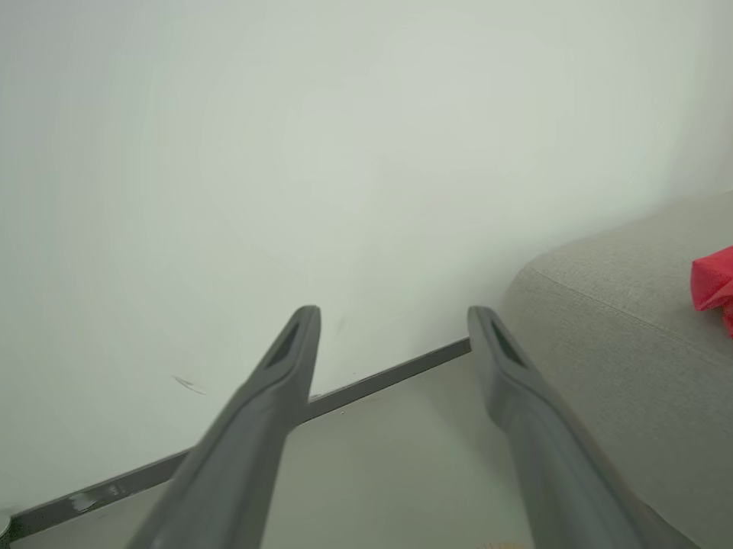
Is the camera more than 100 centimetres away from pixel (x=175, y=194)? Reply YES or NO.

NO

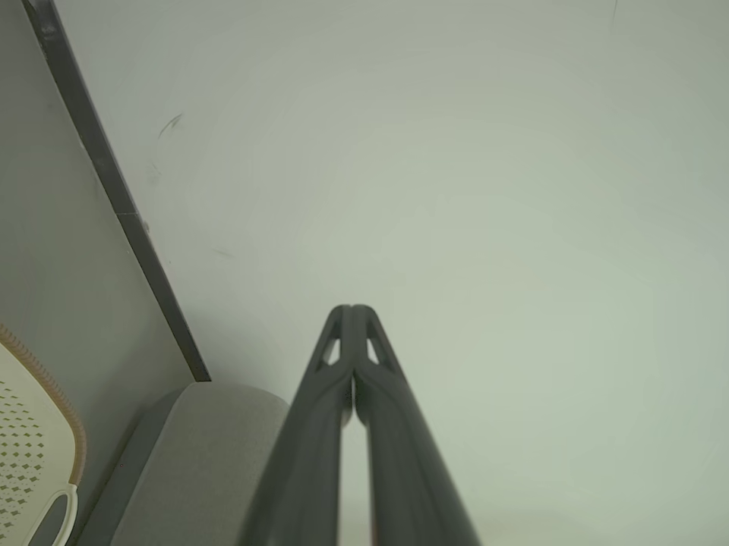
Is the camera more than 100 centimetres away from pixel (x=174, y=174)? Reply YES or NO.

NO

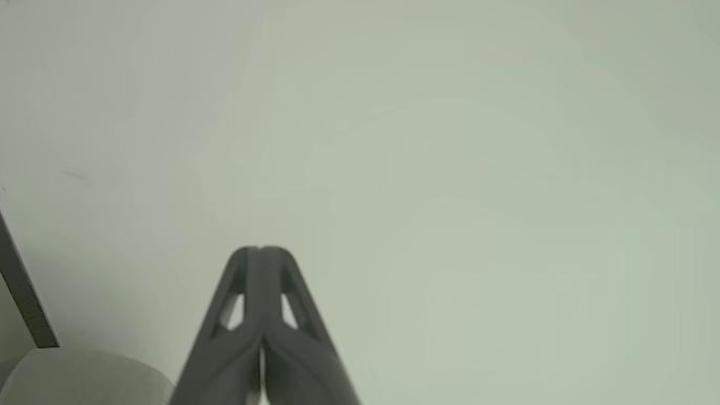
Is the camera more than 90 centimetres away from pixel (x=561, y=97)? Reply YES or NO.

NO

